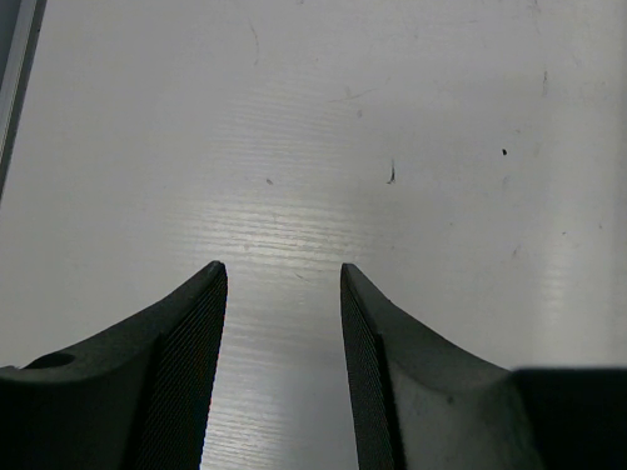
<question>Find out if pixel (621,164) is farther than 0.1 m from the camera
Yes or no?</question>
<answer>Yes</answer>
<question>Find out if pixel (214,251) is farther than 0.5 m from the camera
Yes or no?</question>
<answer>No</answer>
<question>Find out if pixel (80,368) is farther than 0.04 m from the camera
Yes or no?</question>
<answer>Yes</answer>
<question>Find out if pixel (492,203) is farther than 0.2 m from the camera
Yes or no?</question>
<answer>Yes</answer>
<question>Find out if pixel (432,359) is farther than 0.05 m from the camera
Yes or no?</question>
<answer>Yes</answer>
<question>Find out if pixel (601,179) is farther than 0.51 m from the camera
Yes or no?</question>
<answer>No</answer>
